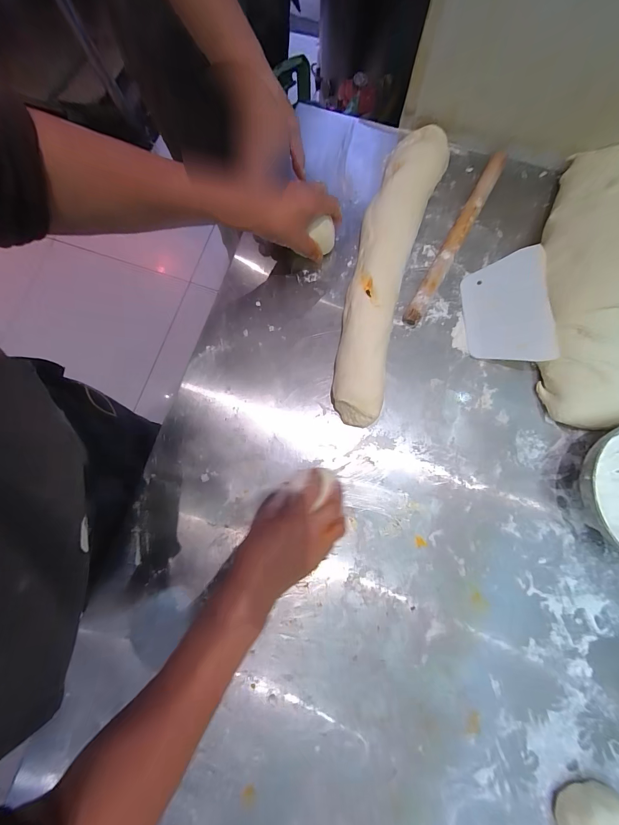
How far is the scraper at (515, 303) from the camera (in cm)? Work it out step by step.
Opposite edges: (532, 245), (532, 362)
Real size ≈ 15.3 cm
Size in pixels = 362 − 245 = 117 px
Focal length ≈ 330 px
Depth = focal length × real size ÷ size in pixels = 330 × 15.3 ÷ 117 = 43.2 cm
